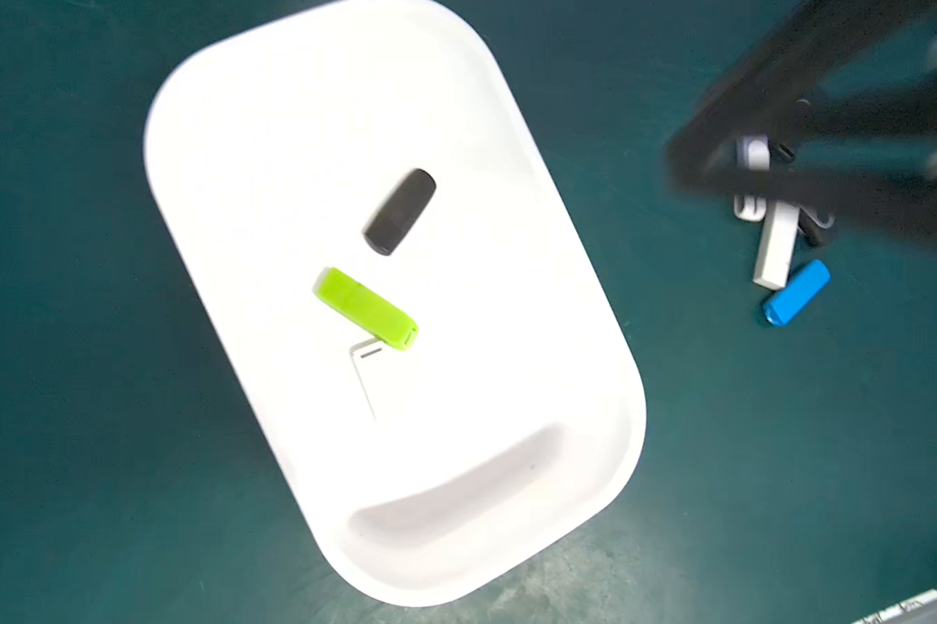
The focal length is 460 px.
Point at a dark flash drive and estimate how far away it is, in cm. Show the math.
Position in the image: (408, 201)
Endpoints: (374, 249), (427, 172)
Apparent span = √((427 − 374)² + (249 − 172)²) = 93 px
Actual span ≈ 5.3 cm
Depth = focal length × actual span ÷ apparent span = 460 × 5.3 ÷ 93 = 26.2 cm
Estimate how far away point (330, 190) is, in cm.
25.9
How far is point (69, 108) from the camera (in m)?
0.244
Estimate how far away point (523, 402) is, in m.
0.269
